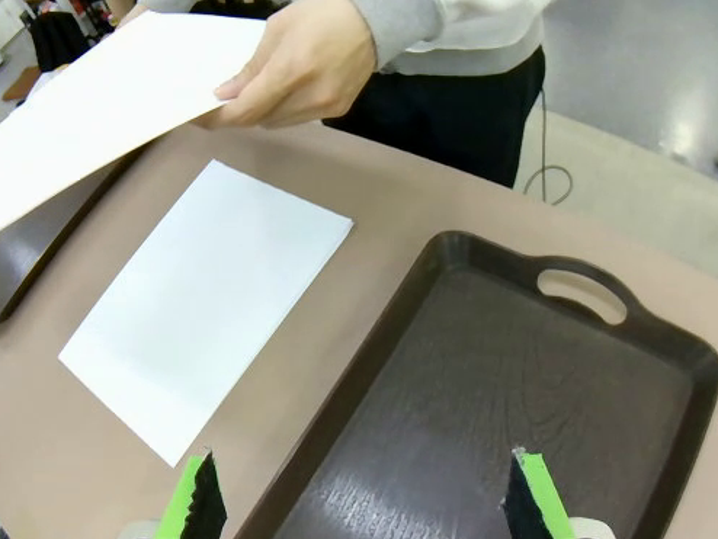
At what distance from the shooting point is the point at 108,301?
546mm

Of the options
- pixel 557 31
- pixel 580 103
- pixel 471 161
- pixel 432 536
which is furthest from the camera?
pixel 557 31

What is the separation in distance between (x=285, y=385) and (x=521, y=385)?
0.205 metres

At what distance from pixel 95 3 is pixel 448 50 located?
2744 millimetres

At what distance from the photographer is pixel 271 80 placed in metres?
0.318

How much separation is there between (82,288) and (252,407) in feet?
0.923

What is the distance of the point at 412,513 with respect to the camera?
375 millimetres

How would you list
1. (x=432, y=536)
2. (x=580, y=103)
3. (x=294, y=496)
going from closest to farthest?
(x=432, y=536)
(x=294, y=496)
(x=580, y=103)

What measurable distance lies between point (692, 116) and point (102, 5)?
2957 mm

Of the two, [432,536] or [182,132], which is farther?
[182,132]

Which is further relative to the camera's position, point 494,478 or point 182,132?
point 182,132

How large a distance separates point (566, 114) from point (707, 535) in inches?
66.84

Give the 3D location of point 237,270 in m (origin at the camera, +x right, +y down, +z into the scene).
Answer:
(-0.125, 0.001, 0.530)

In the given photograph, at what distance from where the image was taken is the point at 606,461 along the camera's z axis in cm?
36.4

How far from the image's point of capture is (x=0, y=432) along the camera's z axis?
48.9 cm

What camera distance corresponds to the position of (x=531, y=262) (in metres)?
0.444

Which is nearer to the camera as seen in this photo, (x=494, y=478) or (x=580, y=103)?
(x=494, y=478)

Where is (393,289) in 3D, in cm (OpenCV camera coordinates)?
(3.2, 1.9, 48.4)

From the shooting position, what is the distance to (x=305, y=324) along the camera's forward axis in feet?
1.587

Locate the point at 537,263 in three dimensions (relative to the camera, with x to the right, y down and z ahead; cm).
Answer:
(15.6, -0.7, 44.2)

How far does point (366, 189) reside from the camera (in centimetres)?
55.1

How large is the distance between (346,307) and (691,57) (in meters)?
2.220

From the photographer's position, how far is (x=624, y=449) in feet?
1.200
